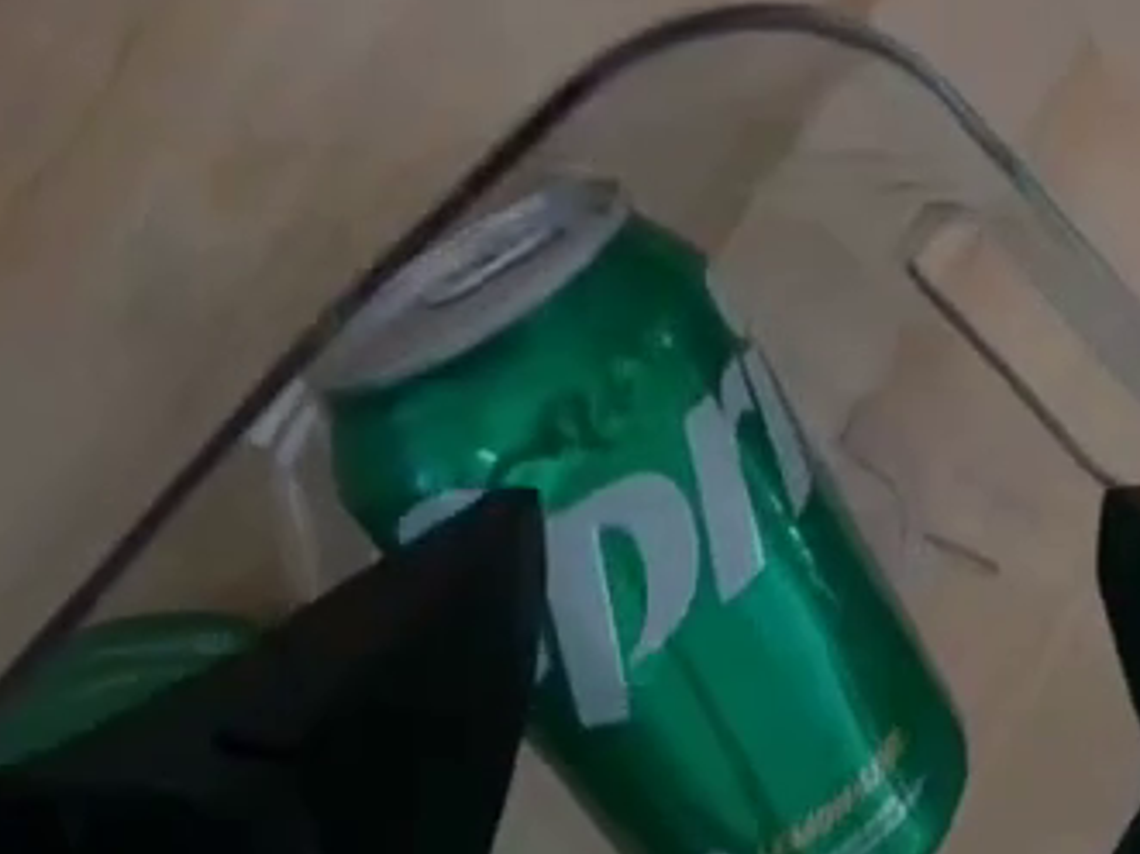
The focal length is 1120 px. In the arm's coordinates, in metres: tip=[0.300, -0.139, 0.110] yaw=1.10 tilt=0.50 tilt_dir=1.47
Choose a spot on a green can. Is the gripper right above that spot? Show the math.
Green can: at (631, 563)
Spot straight below the gripper: (655, 452)
Offset right in the picture ≈ -0.004 m
Offset up in the picture ≈ -0.013 m
Picture right, in the arm's axes = (cos(yaw), sin(yaw)) = (cos(1.10), sin(1.10)) = (0.454, 0.891)
Picture up, in the arm's axes = (-sin(yaw), cos(yaw)) = (-0.891, 0.454)
Move = offset right × picture right + offset up × picture up = -0.004 × (0.454, 0.891) + (-0.013) × (-0.891, 0.454) = (0.010, -0.009) m
New position = tip + move = (0.300, -0.139) + (0.010, -0.009) = (0.310, -0.148) m
Distance to move = √(0.010² + (-0.009)²) = 0.013 m
Lined up (within 0.02 m)? 0.013 < 0.02, so yes
